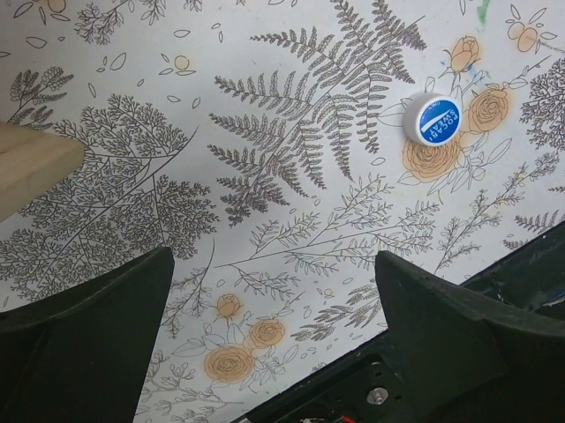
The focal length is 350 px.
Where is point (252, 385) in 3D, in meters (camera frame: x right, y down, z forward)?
(-0.019, 0.141, 0.284)

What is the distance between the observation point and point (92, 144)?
193mm

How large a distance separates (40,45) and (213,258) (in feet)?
0.492

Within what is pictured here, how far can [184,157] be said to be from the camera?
0.203 metres

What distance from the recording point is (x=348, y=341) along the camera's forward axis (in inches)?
10.93

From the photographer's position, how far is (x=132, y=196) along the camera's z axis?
208 millimetres

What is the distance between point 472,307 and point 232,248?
16.7 cm

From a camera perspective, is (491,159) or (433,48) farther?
(491,159)

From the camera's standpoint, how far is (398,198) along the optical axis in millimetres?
232

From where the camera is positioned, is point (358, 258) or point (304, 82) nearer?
point (304, 82)

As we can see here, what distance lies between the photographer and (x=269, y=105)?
19.7 centimetres

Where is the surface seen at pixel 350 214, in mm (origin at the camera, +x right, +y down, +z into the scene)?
(50, 0, 232)

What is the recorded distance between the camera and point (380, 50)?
193 millimetres

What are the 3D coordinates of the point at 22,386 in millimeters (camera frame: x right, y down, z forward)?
(-49, 33, 66)

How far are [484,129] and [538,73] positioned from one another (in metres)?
0.043

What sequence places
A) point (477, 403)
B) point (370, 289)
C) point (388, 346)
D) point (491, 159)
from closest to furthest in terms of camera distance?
point (477, 403) < point (491, 159) < point (370, 289) < point (388, 346)

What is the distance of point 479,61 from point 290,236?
156mm

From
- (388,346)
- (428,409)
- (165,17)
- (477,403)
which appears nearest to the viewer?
(477,403)

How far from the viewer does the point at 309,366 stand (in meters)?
0.283

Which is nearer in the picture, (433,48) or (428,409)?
(428,409)

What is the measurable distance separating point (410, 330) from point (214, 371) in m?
0.204

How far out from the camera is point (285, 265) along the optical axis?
241 millimetres

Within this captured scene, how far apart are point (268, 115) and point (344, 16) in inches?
2.60
